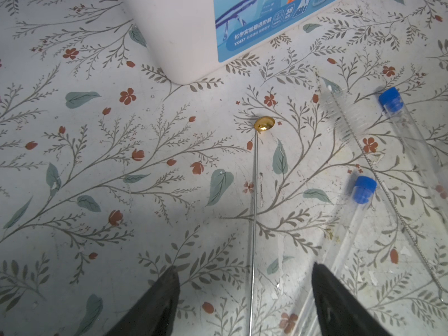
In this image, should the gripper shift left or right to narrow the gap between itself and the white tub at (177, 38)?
Left.

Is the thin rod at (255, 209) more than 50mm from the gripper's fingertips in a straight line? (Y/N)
Y.

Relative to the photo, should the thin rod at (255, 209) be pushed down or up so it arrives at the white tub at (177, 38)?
Up.

